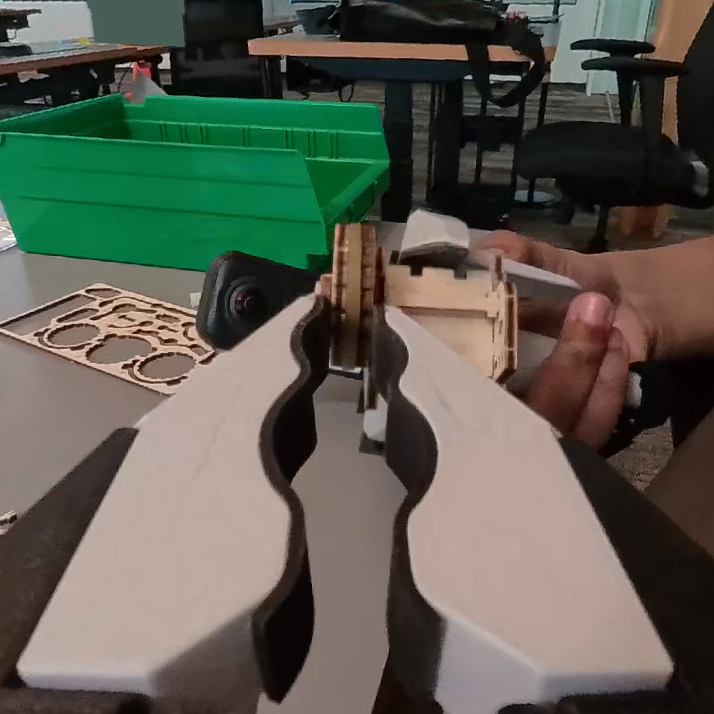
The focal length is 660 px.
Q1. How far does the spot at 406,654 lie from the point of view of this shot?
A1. 3.1 in

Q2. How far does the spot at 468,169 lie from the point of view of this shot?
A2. 128.5 in

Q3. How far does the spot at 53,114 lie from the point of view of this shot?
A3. 23.7 in

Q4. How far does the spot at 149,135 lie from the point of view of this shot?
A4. 27.5 in

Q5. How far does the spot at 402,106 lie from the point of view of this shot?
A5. 72.0 in

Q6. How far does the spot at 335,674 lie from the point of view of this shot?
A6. 8.6 in

